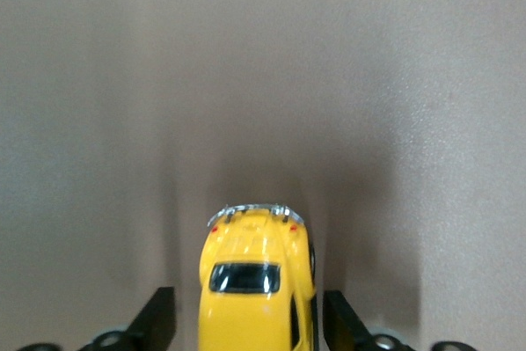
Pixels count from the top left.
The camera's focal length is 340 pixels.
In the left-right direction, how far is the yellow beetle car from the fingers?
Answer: right by 0.6 centimeters
